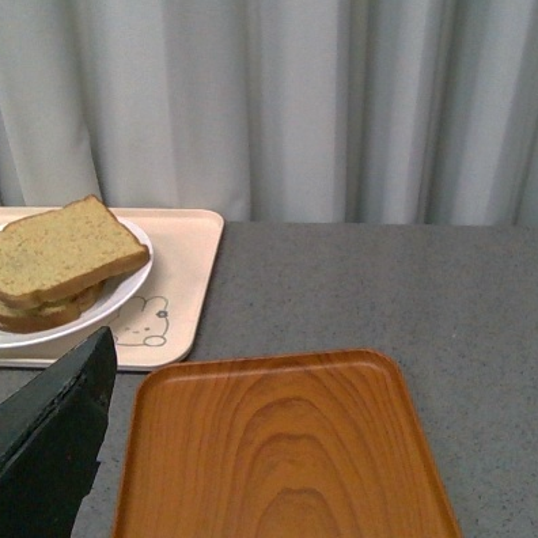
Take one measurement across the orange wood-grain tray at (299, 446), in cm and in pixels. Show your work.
True size: about 22.0 cm
Edge pixels: (128, 444), (427, 444)
Apparent size = 427 - 128 = 299 px
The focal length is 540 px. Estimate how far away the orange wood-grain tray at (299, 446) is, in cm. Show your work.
Distance = focal length * true size / apparent size = 540 * 22.0 / 299 = 39.7 cm
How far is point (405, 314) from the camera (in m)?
0.53
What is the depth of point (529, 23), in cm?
57.1
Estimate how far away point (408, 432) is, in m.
0.41
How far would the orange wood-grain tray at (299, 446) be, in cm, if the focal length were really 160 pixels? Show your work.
Distance = focal length * true size / apparent size = 160 * 22.0 / 299 = 11.8 cm
